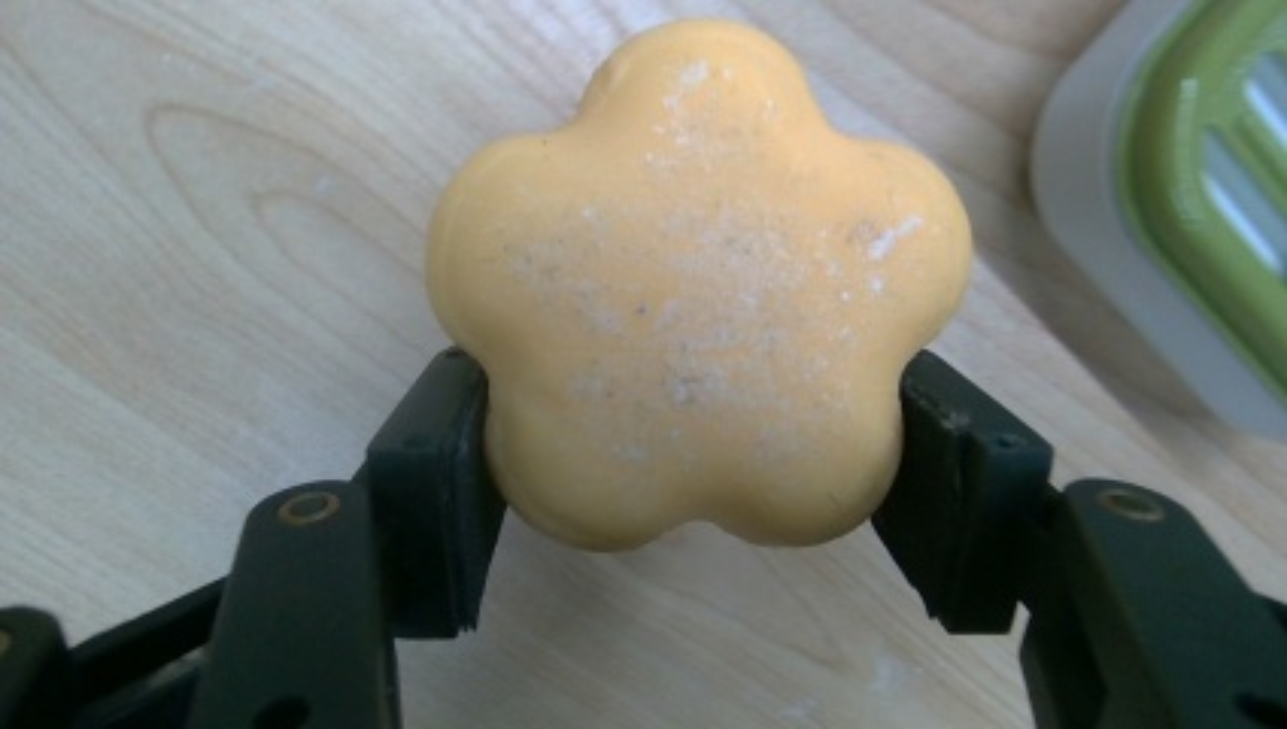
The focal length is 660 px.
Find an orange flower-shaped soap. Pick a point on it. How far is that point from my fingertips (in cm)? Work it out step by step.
Where the fingertips would meet: at (694, 402), depth ≈ 11.2 cm
Orange flower-shaped soap: at (699, 290), depth ≈ 7.1 cm
Forward = object depth - fingertip depth = 7.1 - 11.2 = -4.1 cm
Right of the fingertips ≈ -0.3 cm
Down from the fingertips ≈ -1.4 cm
Distance = √(forward² + right² + down²) = √((-4.1)² + (-0.3)² + (-1.4)²) = 4.3 cm
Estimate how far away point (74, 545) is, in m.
0.126
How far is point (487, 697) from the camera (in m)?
0.139
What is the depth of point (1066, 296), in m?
0.136
